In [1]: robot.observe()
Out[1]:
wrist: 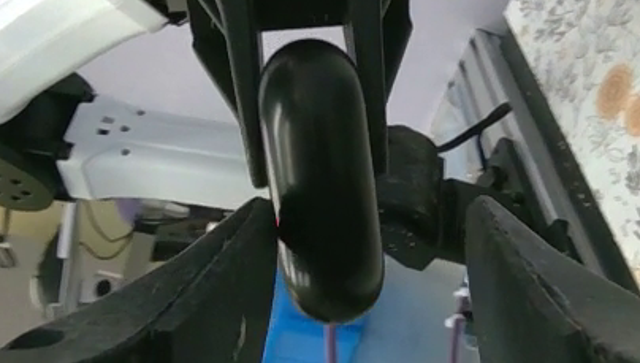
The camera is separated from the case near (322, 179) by 14.8 cm.
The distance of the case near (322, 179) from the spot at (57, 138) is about 37.3 cm.
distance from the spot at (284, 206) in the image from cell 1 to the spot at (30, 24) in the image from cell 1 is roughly 27.6 cm
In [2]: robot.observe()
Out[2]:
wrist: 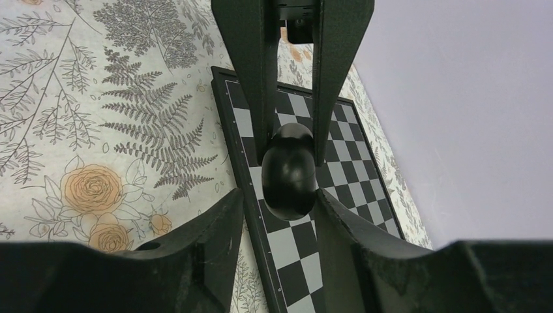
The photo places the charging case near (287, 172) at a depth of 12.4 cm.
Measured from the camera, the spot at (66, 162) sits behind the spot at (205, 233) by 12.1 cm.
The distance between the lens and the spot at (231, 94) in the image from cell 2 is 32.2 cm.
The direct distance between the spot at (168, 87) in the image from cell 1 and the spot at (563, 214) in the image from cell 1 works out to 49.3 cm.
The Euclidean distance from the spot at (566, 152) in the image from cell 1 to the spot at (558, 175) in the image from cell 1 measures 1.7 cm.
